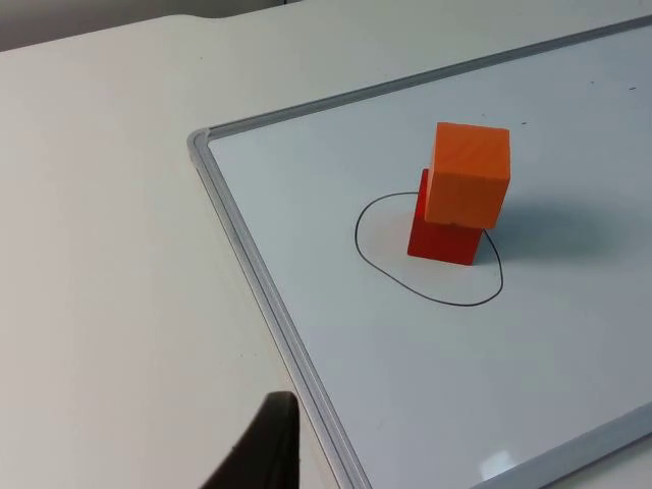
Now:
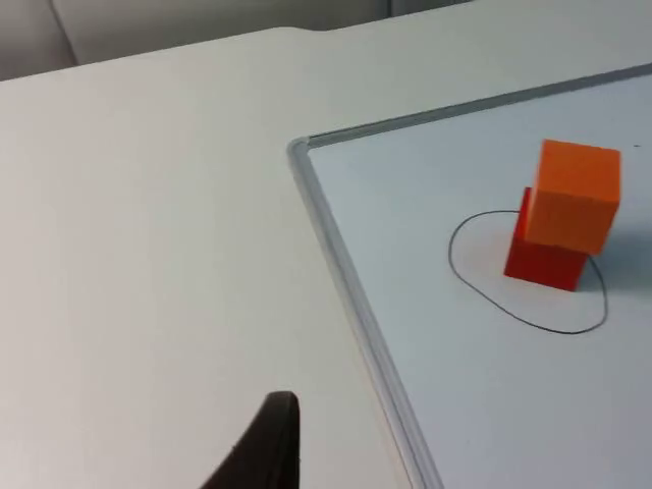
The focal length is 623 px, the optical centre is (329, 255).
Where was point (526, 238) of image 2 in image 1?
[426, 218]
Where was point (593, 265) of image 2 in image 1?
[488, 239]
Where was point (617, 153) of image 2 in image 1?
[507, 132]
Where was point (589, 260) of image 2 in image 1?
[484, 235]
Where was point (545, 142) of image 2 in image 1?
[439, 125]
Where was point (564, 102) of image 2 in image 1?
[456, 85]
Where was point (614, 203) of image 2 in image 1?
[505, 180]
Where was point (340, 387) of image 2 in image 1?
[256, 377]
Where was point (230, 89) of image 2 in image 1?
[123, 81]
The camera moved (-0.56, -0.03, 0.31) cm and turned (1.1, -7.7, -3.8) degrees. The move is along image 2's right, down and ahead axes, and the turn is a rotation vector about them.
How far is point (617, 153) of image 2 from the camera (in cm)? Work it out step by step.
In image 1: (507, 132)
Lens distortion: small
With the camera's turn undone = (507, 132) rotated by (-1.1, 7.7, 3.8) degrees = (609, 154)
Disparity in x = 609 - 617 = -8 px, too small to triangulate
Depth by eye ≈ 41.1 cm
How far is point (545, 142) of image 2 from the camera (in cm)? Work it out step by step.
In image 1: (439, 125)
Lens distortion: small
With the camera's turn undone = (439, 125) rotated by (-1.1, 7.7, 3.8) degrees = (536, 144)
Disparity in x = 536 - 545 = -9 px, too small to triangulate
Depth by eye ≈ 42.3 cm
